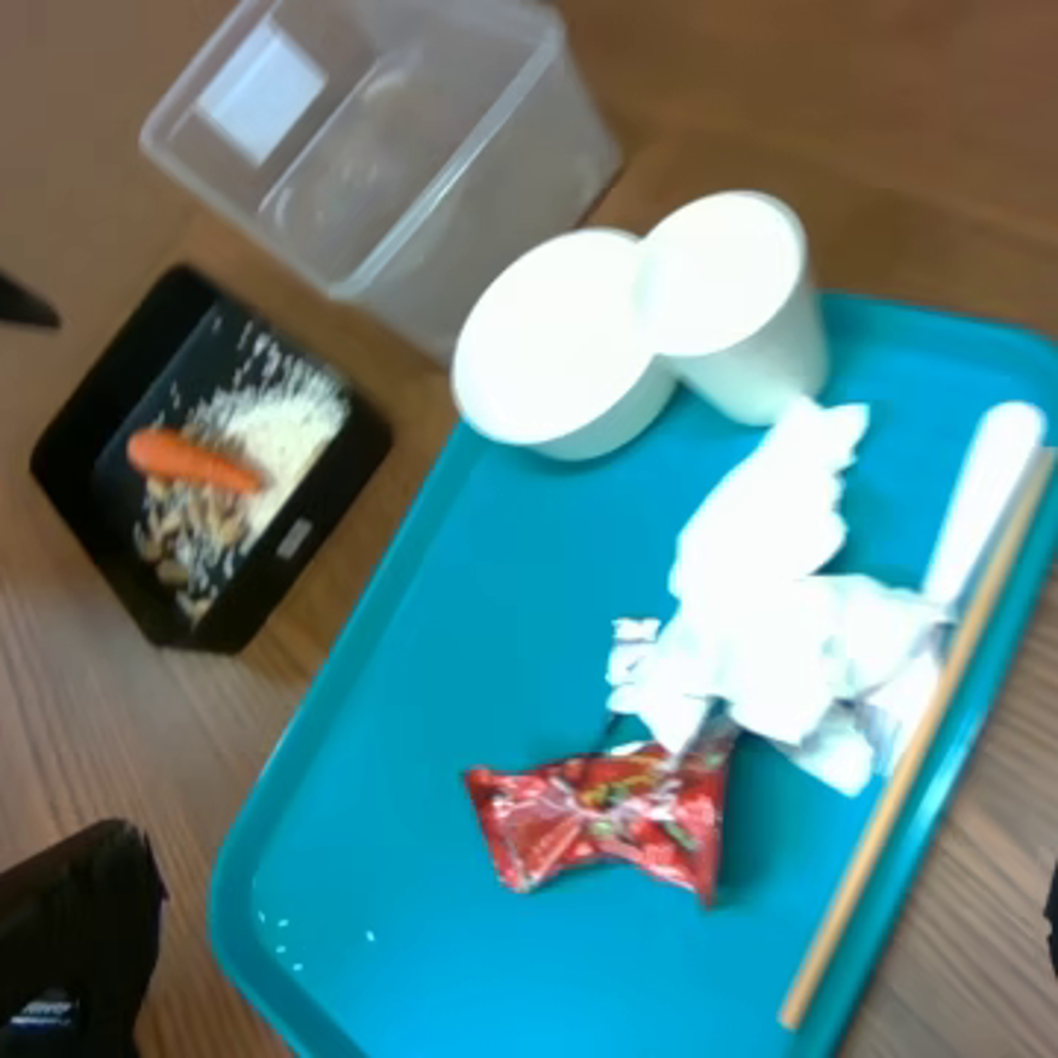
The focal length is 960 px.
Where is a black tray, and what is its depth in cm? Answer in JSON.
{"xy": [171, 362], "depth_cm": 70.1}
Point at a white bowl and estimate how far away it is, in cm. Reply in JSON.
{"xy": [562, 383], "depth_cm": 47.8}
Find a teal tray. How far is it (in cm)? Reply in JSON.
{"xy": [398, 959], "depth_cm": 42.8}
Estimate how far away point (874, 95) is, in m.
0.49
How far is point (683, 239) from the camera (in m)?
0.40
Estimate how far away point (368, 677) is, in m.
0.50
